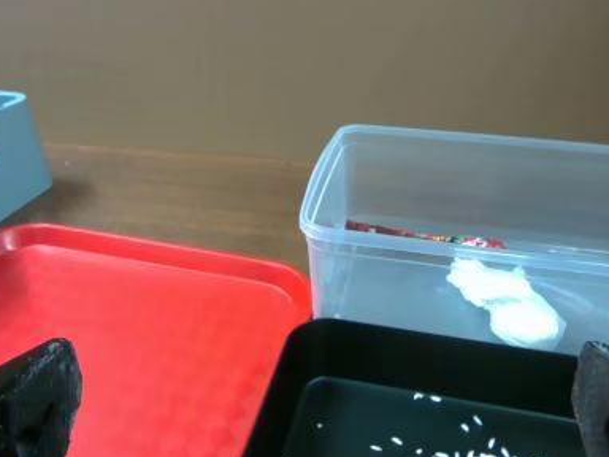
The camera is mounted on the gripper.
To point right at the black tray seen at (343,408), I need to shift 9 millimeters to the right and 182 millimeters down.
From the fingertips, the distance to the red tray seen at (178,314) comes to 309 millimeters.
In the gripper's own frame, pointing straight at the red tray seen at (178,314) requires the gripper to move down.
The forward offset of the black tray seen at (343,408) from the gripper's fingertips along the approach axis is 150 millimeters.
